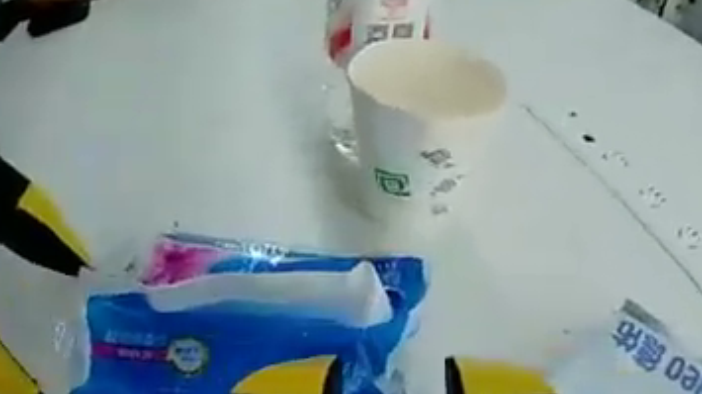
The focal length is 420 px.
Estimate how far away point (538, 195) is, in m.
0.26
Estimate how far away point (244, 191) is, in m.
0.23
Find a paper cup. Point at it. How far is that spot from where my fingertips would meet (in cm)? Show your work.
Where the fingertips would meet: pixel (423, 342), depth: about 12.8 cm
Paper cup: pixel (426, 99), depth: about 18.7 cm
Ahead = object depth - fingertip depth = 18.7 - 12.8 = 5.9 cm
Right of the fingertips: about 0.6 cm
Down from the fingertips: about -8.8 cm
Total distance = sqrt(ahead^2 + right^2 + down^2) = sqrt(5.9^2 + 0.6^2 + (-8.8)^2) = 10.6 cm
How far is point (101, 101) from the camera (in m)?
0.29
